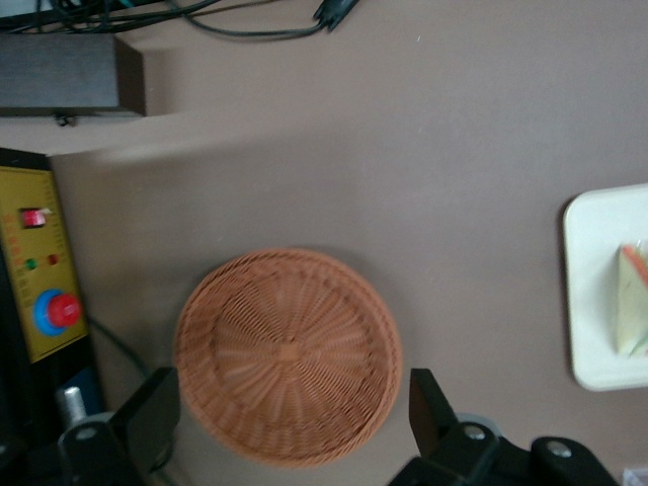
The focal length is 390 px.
1. Is the distance from the camera to the basket @ (289, 344) smaller than the distance from the camera to the spot at pixel (440, 395)?
No.
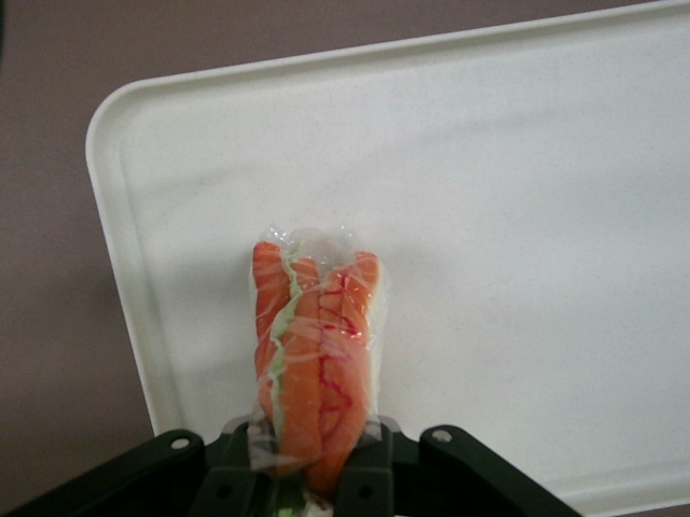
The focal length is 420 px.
2. Is the distance from the camera to the spot at pixel (93, 142) smaller than the distance from the camera to the spot at pixel (355, 393)?
No.
